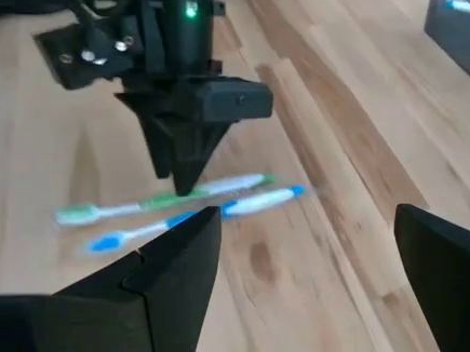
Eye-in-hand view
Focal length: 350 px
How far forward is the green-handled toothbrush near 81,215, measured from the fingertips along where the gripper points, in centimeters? 17.8 centimeters in the pointing direction.
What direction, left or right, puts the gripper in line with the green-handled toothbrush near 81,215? For the green-handled toothbrush near 81,215, it's left.
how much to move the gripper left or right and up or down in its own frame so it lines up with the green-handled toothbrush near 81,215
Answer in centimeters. Shift 19.0 centimeters left and 10.1 centimeters down.
